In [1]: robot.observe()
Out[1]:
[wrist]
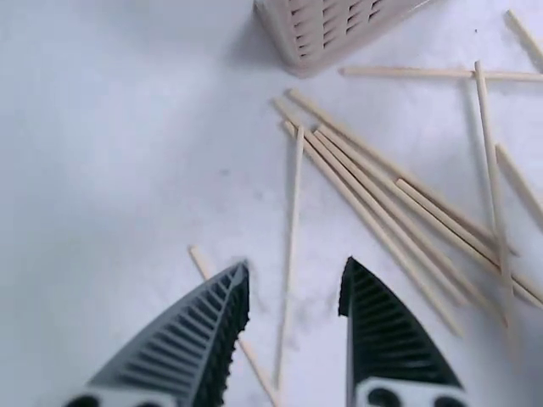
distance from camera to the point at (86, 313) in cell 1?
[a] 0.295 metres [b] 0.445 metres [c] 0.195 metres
a
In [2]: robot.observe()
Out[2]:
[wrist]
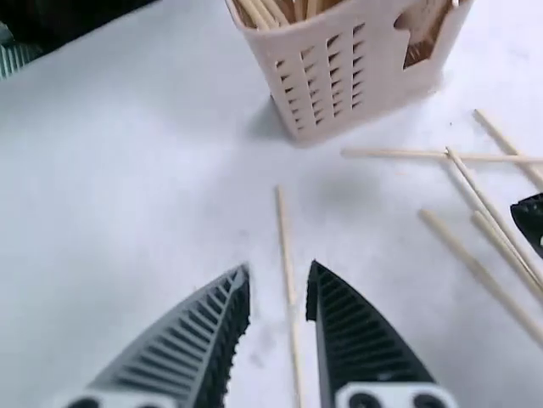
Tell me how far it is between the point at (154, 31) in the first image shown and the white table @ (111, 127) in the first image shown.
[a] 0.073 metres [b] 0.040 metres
a
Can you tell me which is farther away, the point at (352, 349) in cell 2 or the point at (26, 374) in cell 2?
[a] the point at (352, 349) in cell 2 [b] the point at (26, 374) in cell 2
b
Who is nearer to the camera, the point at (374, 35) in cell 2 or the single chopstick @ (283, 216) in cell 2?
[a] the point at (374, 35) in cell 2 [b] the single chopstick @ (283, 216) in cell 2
a
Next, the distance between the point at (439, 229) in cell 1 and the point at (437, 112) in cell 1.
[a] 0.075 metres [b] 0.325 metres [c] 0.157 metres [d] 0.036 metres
a
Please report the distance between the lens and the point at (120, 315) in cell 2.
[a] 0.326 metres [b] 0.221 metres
a
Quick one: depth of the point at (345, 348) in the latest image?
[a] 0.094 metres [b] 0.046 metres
a
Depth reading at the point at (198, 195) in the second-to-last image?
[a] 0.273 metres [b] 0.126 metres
a
